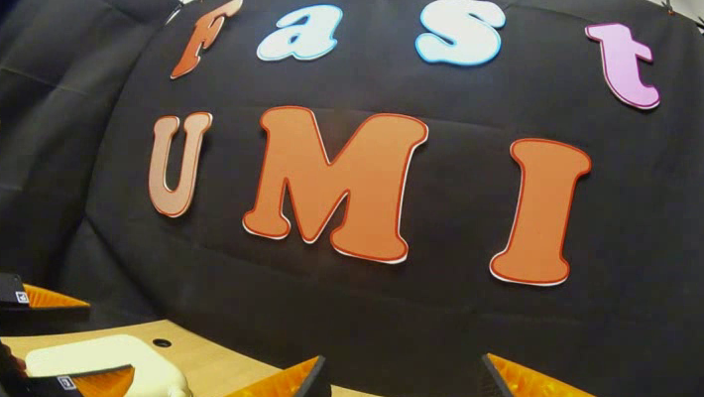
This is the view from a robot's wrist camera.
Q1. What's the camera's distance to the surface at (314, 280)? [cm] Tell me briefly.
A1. The surface at (314, 280) lies at roughly 62.8 centimetres from the camera.

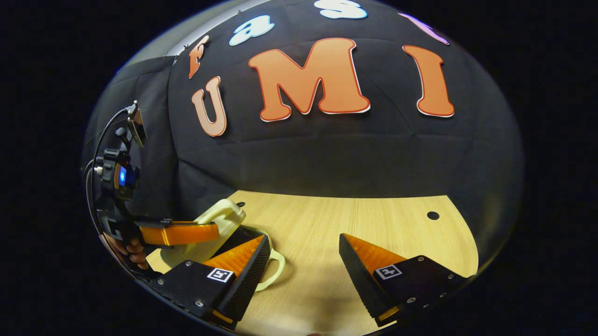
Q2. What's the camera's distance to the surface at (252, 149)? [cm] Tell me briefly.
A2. The surface at (252, 149) lies at roughly 59.4 centimetres from the camera.

